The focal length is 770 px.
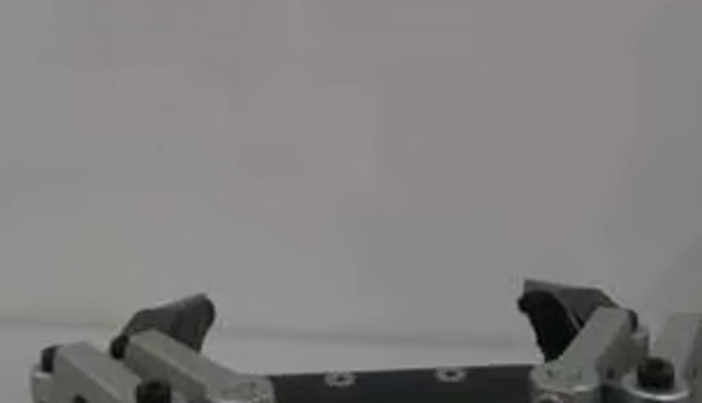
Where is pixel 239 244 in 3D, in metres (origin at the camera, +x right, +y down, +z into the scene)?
(-0.086, 0.032, 0.594)

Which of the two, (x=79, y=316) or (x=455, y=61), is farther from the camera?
(x=79, y=316)

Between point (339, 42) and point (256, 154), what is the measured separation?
0.104 m

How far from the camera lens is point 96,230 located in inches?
23.57

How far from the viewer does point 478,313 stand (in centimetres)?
59.8

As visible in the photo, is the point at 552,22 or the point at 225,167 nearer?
the point at 552,22

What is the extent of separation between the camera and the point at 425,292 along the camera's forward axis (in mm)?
596

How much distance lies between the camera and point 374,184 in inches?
22.47

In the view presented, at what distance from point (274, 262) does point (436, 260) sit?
12.4 centimetres

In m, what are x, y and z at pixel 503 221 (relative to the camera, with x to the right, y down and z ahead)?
(0.113, 0.014, 0.573)

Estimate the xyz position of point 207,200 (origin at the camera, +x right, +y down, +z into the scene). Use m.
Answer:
(-0.110, -0.002, 0.584)

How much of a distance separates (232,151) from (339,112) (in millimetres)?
86

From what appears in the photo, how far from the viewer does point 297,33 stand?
0.538m

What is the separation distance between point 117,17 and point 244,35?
9.5 centimetres

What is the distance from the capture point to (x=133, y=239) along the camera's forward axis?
1.964ft

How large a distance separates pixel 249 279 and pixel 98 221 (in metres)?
0.126

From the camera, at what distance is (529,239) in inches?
22.70

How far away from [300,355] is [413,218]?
134 mm

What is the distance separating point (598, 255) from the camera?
57.7cm

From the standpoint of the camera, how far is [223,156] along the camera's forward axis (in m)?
0.572

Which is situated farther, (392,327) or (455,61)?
(392,327)
